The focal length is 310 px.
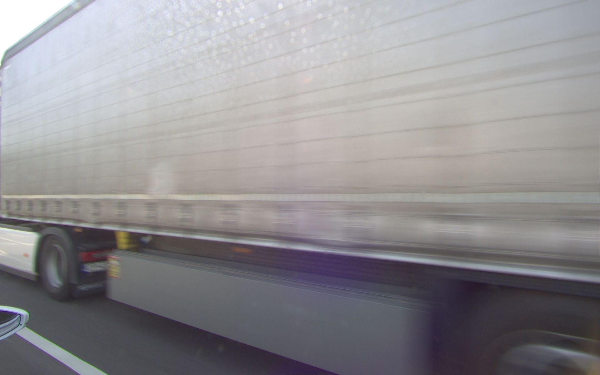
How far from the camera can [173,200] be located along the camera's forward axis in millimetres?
2918

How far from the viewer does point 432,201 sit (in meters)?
1.75

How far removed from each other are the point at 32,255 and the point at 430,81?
239 inches

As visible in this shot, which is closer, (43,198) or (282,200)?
(282,200)

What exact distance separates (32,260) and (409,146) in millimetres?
5870

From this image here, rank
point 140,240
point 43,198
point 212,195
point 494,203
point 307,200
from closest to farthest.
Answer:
1. point 494,203
2. point 307,200
3. point 212,195
4. point 140,240
5. point 43,198

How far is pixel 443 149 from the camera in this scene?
169 cm

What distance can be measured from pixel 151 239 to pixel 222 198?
82.4 inches

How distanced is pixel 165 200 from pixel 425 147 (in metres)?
2.42

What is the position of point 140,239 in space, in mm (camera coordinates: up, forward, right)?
(-574, 3976, -2078)

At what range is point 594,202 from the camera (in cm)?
133

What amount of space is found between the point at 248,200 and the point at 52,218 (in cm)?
382

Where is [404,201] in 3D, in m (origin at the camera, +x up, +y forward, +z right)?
(-0.05, 1.75, 0.60)

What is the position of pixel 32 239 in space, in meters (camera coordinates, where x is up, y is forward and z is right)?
(-0.70, 4.83, -4.22)

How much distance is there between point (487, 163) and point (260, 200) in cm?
144

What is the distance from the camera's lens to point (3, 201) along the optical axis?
5.50 meters

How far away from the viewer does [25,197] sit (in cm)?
492

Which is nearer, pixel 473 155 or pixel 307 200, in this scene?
pixel 473 155

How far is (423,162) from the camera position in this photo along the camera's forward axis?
5.77 feet

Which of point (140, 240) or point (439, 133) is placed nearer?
point (439, 133)

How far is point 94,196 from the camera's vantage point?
3765mm

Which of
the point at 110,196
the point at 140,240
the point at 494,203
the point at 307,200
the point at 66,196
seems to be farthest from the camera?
the point at 66,196

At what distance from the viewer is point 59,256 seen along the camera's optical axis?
4.69 meters
